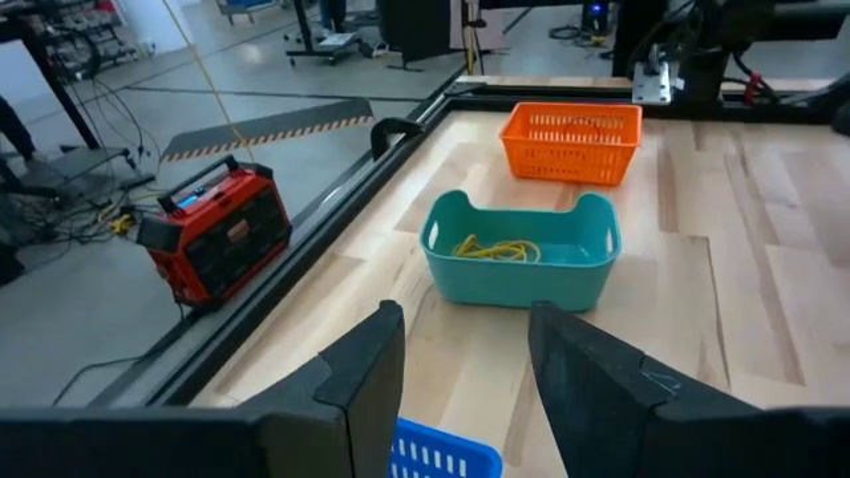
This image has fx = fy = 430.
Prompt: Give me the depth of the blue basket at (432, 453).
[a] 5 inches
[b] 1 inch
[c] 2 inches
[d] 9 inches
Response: [d] 9 inches

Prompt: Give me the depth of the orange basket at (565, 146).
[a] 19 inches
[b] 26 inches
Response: [a] 19 inches

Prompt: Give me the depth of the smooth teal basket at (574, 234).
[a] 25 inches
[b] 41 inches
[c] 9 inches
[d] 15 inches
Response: [d] 15 inches

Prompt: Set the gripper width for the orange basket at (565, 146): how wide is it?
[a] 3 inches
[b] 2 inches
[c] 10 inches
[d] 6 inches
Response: [d] 6 inches

